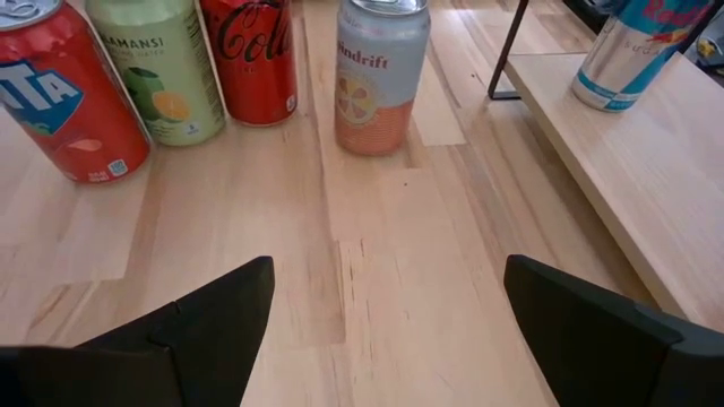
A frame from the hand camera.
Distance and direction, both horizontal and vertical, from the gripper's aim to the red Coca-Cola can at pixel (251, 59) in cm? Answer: 9.2 centimeters left; 6.3 centimeters up
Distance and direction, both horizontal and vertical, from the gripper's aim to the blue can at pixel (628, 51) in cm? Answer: 19.5 centimeters right; 6.9 centimeters up
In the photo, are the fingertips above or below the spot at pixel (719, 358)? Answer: above
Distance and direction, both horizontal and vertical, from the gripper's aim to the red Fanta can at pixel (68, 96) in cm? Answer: 18.7 centimeters left; 4.1 centimeters up
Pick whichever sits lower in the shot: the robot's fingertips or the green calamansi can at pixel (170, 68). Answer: the robot's fingertips
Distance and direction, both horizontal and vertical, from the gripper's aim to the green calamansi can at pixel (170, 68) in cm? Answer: 14.2 centimeters left; 5.7 centimeters up
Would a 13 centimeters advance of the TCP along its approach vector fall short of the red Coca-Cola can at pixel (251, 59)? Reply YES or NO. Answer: YES
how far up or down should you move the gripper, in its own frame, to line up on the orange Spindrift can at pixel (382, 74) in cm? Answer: 5.3 centimeters up
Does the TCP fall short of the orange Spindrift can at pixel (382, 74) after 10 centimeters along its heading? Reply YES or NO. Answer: YES
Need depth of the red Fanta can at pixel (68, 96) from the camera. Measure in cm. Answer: 22.0 centimeters
